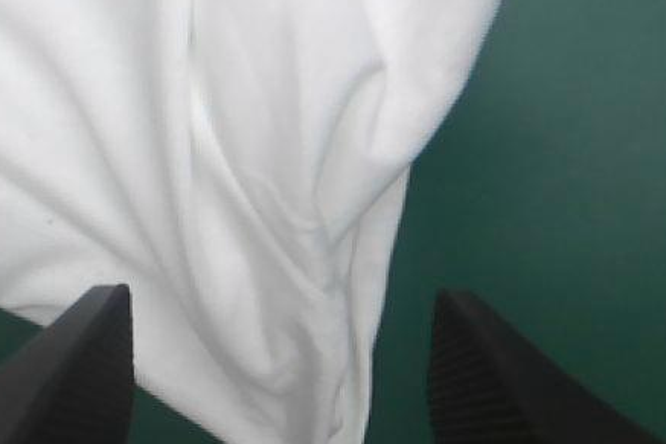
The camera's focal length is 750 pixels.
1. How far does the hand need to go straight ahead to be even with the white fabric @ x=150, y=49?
Roughly 4.3 inches.
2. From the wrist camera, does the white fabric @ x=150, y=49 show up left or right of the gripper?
Left.
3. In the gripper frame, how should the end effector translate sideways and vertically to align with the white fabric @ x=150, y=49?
1.5 inches left; 0.9 inches up.
